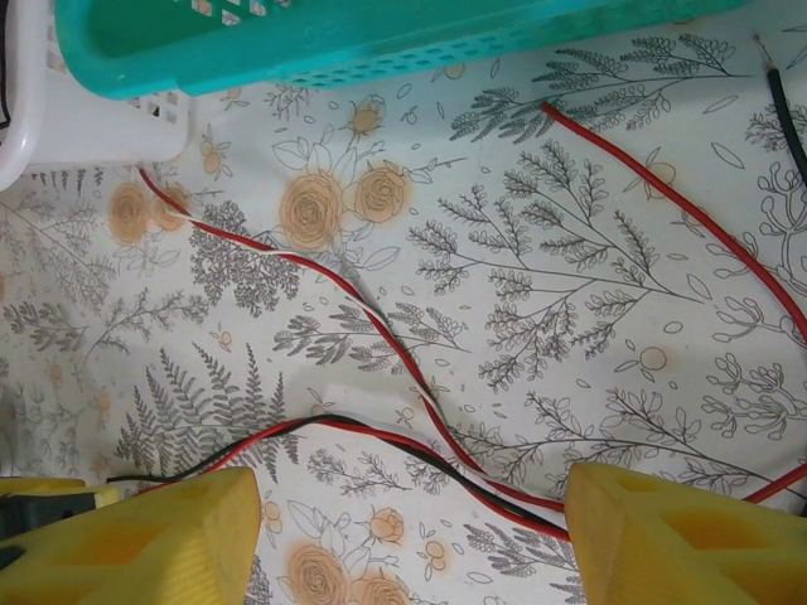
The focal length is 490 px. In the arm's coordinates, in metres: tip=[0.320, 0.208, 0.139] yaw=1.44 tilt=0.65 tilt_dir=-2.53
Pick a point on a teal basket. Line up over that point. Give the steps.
Teal basket: pixel (121, 44)
Where the gripper would land: (548, 392)
Gap right in the picture ≈ -0.124 m
Gap up in the picture ≈ 0.131 m
Picture right, in the arm's axes = (cos(yaw), sin(yaw)) = (cos(1.44), sin(1.44)) = (0.130, 0.991)
Picture up, in the arm's axes = (-sin(yaw), cos(yaw)) = (-0.991, 0.130)
Move = gap right * picture right + gap up * picture up = -0.124 * (0.130, 0.991) + 0.131 * (-0.991, 0.130) = (-0.146, -0.106) m
Goal = tip + move = (0.320, 0.208) + (-0.146, -0.106) = (0.174, 0.102) m
Distance to move = sqrt((-0.146)^2 + (-0.106)^2) = 0.180 m
Lined up before the move (within 0.02 m)? 0.180 >= 0.02, so no
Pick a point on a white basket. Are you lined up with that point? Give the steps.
White basket: pixel (63, 125)
Where the gripper would land: (548, 392)
Gap right in the picture ≈ -0.176 m
Gap up in the picture ≈ 0.115 m
Picture right, in the arm's axes = (cos(yaw), sin(yaw)) = (cos(1.44), sin(1.44)) = (0.130, 0.991)
Picture up, in the arm's axes = (-sin(yaw), cos(yaw)) = (-0.991, 0.130)
Move = gap right * picture right + gap up * picture up = -0.176 * (0.130, 0.991) + 0.115 * (-0.991, 0.130) = (-0.137, -0.159) m
Goal = tip + move = (0.320, 0.208) + (-0.137, -0.159) = (0.183, 0.049) m
Distance to move = sqrt((-0.137)^2 + (-0.159)^2) = 0.210 m
Lined up (within 0.02 m)? 0.210 >= 0.02, so no
